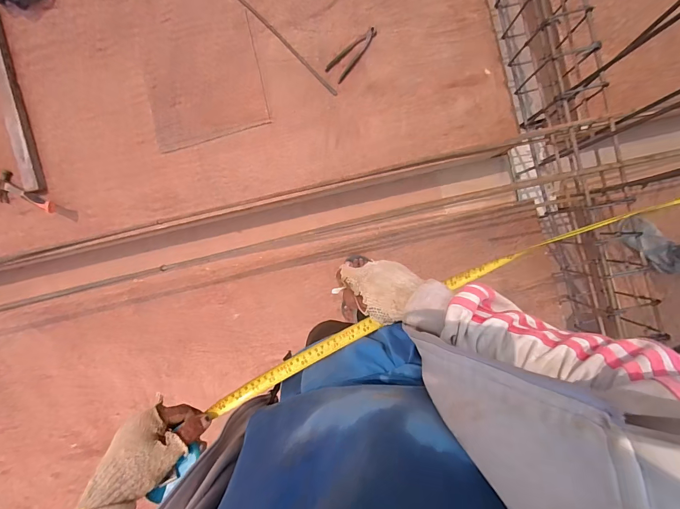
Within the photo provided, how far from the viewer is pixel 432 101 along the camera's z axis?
4.374 ft

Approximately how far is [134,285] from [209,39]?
1018 mm

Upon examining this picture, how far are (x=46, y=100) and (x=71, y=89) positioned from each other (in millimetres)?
114

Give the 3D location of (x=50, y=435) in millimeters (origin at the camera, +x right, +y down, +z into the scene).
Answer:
(-1215, 761, 1480)

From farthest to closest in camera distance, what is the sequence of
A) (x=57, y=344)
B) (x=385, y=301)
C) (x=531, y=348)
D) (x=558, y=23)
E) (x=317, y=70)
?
(x=57, y=344)
(x=317, y=70)
(x=558, y=23)
(x=385, y=301)
(x=531, y=348)

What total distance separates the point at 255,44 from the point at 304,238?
751mm

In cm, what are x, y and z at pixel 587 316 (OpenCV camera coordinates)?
(90.6, 22.7, 129.0)

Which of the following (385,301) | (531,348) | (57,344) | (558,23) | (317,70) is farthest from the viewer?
(57,344)

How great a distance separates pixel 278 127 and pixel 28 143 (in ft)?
3.308

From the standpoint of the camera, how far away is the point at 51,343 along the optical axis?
57.94 inches

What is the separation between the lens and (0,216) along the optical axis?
1425 millimetres

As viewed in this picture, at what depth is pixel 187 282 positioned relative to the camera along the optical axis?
1.441 metres

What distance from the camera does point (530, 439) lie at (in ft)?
0.501

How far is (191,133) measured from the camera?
138.7 cm

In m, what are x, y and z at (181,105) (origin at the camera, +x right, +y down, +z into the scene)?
(-0.617, -0.584, 1.378)

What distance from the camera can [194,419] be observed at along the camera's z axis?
0.460 m

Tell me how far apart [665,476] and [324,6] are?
1.588 metres

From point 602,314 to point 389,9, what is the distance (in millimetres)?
1280

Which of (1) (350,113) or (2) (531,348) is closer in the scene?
(2) (531,348)

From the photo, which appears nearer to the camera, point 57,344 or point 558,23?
point 558,23

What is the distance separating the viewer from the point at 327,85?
1.329 metres

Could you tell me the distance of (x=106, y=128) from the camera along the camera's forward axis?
1.401 m

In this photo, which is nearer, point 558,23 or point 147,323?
point 558,23
